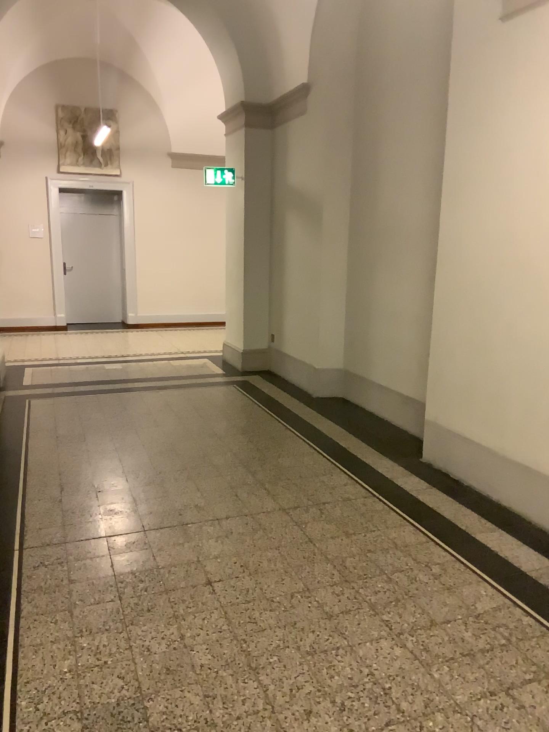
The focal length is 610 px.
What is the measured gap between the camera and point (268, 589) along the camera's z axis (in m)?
2.73

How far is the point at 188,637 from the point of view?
238 centimetres

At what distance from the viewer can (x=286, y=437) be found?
484 cm

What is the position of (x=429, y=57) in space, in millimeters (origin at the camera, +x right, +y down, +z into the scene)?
(1149, -2223, 4484)

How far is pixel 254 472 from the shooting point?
412 centimetres

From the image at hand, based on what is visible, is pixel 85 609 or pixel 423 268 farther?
pixel 423 268

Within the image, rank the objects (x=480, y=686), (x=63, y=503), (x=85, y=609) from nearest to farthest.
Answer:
1. (x=480, y=686)
2. (x=85, y=609)
3. (x=63, y=503)

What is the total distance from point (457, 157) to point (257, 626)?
303cm

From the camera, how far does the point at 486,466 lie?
3742 mm

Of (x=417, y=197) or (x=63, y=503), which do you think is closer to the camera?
(x=63, y=503)

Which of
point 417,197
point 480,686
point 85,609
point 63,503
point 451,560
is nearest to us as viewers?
point 480,686

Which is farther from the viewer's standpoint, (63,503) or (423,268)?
(423,268)

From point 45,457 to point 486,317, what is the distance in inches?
121

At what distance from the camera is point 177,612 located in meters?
2.55

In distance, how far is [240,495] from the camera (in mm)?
3746

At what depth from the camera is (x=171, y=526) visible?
3.30 meters

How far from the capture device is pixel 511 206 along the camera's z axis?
343 cm

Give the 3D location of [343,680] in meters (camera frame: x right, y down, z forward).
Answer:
(0.25, 1.15, 2.17)

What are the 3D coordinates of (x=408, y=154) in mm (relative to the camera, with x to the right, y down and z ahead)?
(1058, -1589, 4738)

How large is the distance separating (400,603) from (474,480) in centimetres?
145

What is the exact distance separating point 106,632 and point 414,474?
7.73ft

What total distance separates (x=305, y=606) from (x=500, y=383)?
6.00ft

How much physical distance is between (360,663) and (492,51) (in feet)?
10.9
